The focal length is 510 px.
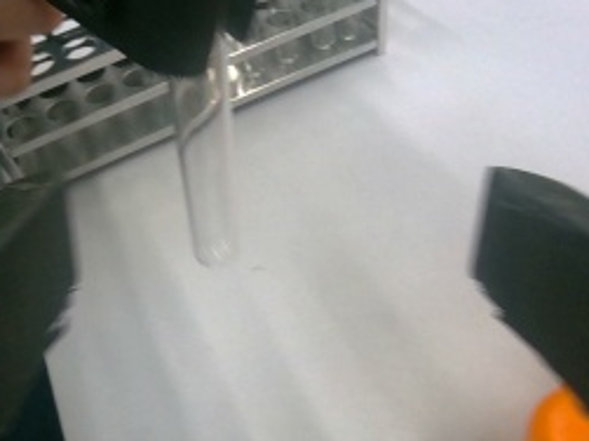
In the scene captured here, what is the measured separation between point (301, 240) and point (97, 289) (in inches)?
4.07

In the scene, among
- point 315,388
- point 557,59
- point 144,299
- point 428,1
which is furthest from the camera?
point 428,1

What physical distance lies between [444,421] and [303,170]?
0.14m

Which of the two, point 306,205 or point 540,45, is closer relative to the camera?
point 306,205

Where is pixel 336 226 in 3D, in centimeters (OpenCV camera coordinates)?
(2.0, 0.3, 25.6)

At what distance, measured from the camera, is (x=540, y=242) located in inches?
3.23

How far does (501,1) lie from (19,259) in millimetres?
377

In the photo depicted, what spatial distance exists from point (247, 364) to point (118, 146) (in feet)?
0.50

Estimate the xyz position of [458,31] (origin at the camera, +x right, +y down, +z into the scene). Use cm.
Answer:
(10.7, -12.5, 34.5)

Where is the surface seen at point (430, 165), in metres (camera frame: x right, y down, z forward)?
(0.070, -0.029, 0.275)

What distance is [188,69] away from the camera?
0.10 metres

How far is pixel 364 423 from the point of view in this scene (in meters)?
0.20

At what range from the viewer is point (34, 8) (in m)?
0.15

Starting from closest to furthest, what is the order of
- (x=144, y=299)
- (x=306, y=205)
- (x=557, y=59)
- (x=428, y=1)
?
(x=144, y=299), (x=306, y=205), (x=557, y=59), (x=428, y=1)

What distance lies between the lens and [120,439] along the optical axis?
19.9cm

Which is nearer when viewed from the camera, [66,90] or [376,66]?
[66,90]

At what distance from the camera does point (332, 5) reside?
0.30 meters

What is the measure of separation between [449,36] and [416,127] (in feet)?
0.30

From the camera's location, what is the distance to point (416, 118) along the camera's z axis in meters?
0.30

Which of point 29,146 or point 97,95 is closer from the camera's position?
point 29,146

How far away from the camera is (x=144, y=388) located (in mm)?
212

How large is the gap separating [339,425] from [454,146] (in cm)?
15.9

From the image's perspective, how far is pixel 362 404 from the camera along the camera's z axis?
202 millimetres
